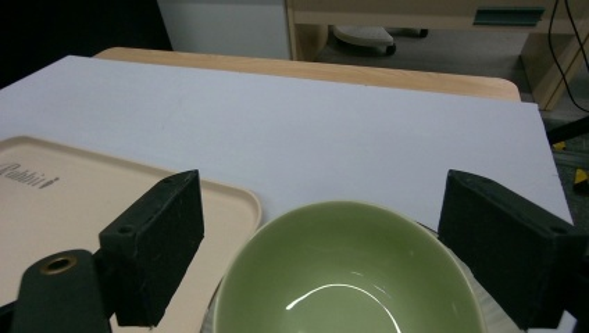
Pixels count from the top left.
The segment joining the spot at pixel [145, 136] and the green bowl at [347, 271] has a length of 0.297 m.
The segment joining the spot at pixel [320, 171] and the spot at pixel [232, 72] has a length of 0.267 m.
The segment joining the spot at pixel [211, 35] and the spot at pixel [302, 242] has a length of 1.568 m.
